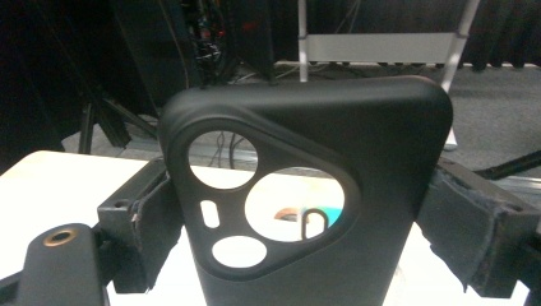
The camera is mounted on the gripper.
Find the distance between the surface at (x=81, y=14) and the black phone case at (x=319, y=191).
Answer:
Approximately 134.5 centimeters.
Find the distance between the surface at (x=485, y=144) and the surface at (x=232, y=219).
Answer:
Approximately 161.8 centimeters.
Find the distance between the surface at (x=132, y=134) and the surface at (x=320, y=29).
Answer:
Approximately 129.1 centimeters.
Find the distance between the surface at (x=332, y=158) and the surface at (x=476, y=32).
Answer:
Approximately 212.7 centimeters.
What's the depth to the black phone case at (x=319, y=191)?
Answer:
It's about 41.0 centimeters away.
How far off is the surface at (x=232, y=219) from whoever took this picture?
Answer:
Maybe 8.4 centimeters.
